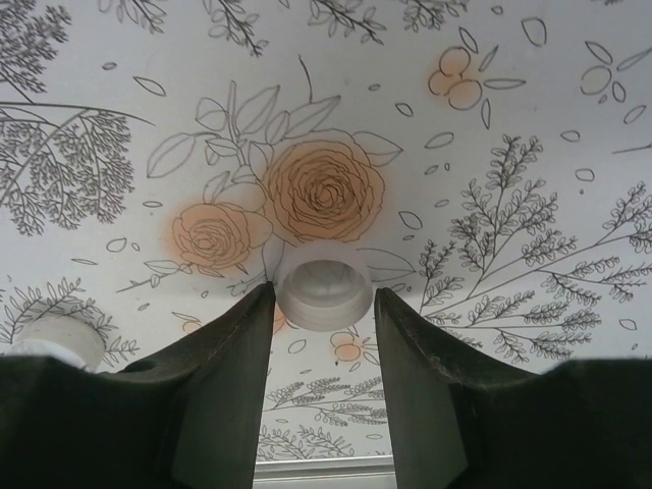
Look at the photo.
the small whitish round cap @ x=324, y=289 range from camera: 5.6 inches
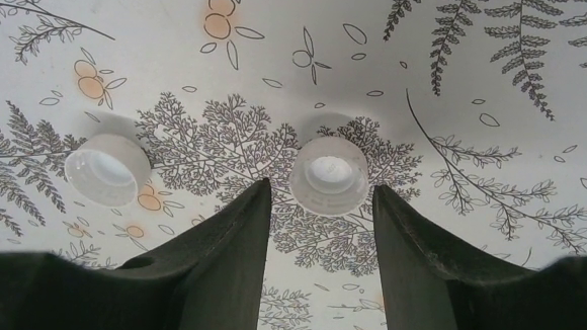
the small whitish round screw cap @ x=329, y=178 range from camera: 6.5 inches
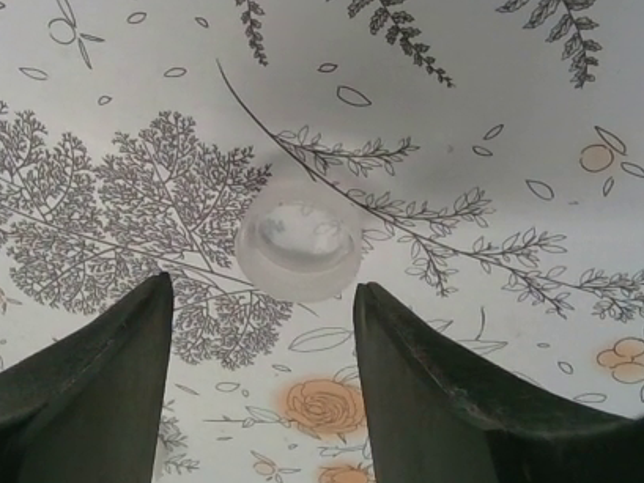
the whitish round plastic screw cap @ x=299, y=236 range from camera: 6.8 inches
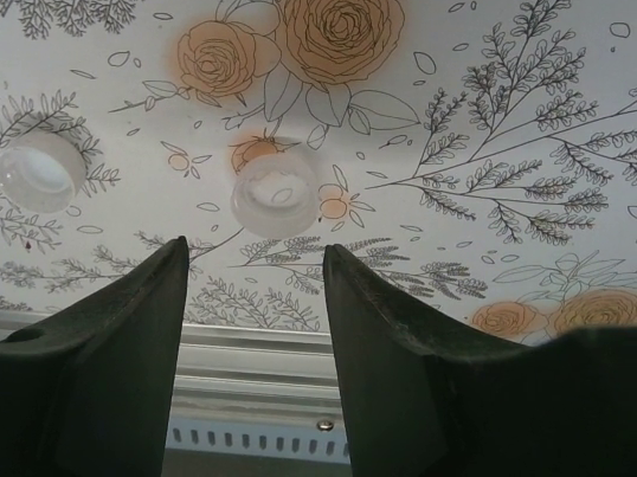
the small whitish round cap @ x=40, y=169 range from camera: 6.8 inches
